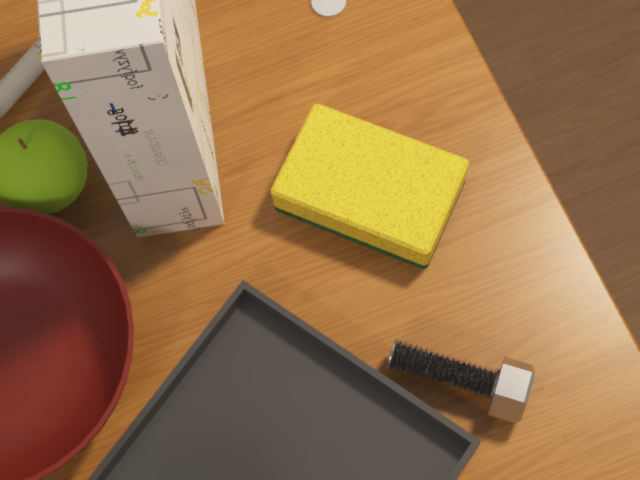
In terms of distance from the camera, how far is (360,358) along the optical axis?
65.1 cm

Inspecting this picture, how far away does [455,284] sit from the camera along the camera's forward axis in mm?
665

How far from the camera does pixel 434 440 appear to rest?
627mm

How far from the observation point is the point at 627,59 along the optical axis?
1736mm

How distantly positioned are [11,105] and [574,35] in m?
1.232

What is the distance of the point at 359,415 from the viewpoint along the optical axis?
635 millimetres

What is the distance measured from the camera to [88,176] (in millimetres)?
704

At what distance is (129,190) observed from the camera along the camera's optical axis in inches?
24.48

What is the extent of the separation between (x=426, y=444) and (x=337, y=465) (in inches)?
2.08

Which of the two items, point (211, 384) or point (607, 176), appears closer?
point (211, 384)

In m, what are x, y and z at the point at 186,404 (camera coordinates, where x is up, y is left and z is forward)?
(-0.097, 0.079, 0.642)

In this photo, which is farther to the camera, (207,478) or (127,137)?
(207,478)

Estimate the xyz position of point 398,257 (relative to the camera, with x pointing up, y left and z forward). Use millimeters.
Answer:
(-11, -48, 668)

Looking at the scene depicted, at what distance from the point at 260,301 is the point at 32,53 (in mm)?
234

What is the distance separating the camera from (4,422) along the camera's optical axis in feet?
2.107

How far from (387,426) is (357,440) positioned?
0.019 meters

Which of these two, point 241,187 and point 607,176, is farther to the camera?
point 607,176
